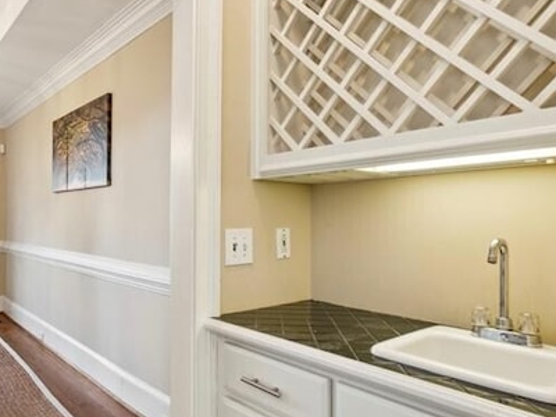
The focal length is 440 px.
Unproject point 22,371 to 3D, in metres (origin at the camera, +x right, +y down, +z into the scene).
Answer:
(-1.91, 1.23, 3.06)

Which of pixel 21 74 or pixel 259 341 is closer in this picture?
pixel 259 341

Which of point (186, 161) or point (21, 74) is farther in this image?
point (21, 74)

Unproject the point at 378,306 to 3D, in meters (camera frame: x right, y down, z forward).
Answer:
(0.36, 0.36, 1.67)

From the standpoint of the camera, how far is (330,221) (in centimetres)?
180

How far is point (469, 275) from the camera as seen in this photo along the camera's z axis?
146 centimetres

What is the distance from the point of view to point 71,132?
133 inches

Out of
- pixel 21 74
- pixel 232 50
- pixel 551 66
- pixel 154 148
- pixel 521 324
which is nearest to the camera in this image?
pixel 551 66

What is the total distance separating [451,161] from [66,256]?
3178mm

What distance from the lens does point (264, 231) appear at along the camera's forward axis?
167cm

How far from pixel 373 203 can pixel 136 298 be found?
5.37 ft

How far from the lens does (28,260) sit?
14.1 ft

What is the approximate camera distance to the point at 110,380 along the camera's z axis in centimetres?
281

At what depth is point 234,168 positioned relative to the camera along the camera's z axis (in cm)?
156

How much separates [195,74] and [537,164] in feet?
3.46

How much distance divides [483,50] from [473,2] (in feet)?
0.41

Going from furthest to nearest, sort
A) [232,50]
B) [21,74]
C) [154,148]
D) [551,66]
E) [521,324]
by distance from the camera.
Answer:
[21,74] > [154,148] > [232,50] > [521,324] > [551,66]

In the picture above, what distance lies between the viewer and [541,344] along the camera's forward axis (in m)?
1.27

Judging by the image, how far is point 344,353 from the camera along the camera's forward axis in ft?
3.75

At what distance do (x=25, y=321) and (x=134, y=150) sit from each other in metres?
2.79

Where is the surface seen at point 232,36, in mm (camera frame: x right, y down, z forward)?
(-166, -614, 1568)

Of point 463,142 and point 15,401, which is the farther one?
point 15,401

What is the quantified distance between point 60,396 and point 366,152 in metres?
2.59
